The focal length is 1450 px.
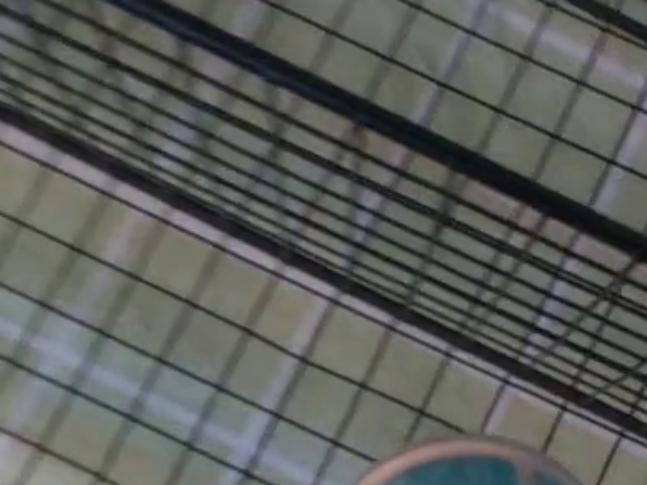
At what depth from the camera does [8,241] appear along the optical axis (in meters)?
0.332

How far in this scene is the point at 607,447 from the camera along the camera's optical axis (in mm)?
321

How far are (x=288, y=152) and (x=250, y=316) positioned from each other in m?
0.039

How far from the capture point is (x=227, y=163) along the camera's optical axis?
0.326 meters

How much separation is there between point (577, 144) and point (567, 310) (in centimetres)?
3.8

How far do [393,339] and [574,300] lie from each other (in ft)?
0.138

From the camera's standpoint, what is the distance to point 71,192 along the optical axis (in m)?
0.335

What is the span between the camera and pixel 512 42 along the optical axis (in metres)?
0.342

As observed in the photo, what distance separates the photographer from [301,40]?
34.2cm

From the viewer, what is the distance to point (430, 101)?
338 mm

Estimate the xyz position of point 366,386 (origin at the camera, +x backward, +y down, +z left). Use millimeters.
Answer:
(-322, 32, -10)

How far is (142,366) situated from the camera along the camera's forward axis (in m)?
0.326

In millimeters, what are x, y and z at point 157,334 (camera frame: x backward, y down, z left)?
(-328, 21, 37)

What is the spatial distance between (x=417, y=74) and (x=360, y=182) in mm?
38

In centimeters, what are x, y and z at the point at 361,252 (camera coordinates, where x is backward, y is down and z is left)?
(-33.1, 0.2, -0.9)

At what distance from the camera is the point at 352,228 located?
332mm

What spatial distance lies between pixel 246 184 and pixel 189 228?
17 mm

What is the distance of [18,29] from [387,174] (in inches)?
3.55
